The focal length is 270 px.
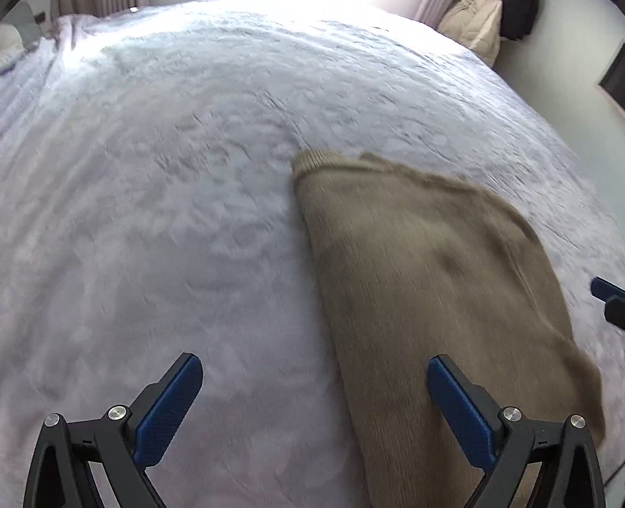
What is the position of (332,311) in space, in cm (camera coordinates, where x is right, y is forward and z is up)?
(1.1, 14.6, -3.1)

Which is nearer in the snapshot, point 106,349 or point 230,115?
point 106,349

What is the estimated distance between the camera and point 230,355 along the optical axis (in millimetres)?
133

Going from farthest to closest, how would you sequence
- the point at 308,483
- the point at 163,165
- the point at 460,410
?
the point at 163,165 → the point at 308,483 → the point at 460,410

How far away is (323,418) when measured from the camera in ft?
0.401

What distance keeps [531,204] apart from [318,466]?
35.1 centimetres

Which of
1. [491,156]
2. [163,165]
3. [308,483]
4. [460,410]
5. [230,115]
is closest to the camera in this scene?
[460,410]

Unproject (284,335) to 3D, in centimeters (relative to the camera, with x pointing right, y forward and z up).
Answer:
(-1.5, 14.3, -4.5)

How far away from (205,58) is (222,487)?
47.5cm

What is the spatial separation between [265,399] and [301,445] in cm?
3.1

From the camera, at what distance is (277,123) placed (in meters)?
0.228

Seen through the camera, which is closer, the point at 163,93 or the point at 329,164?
the point at 329,164

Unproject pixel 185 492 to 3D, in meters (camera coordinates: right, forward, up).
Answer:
(-0.067, 0.087, -0.121)

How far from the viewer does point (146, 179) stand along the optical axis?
18.1cm

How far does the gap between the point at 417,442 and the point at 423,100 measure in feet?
1.268

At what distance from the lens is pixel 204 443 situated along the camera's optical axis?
4.14 inches

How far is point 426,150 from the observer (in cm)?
25.3

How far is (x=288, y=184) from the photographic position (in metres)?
0.196

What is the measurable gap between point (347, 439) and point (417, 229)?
0.437 ft

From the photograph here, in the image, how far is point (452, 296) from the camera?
0.461ft

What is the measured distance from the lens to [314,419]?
0.398 ft

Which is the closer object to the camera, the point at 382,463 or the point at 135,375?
the point at 382,463

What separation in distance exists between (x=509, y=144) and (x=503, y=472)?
427mm
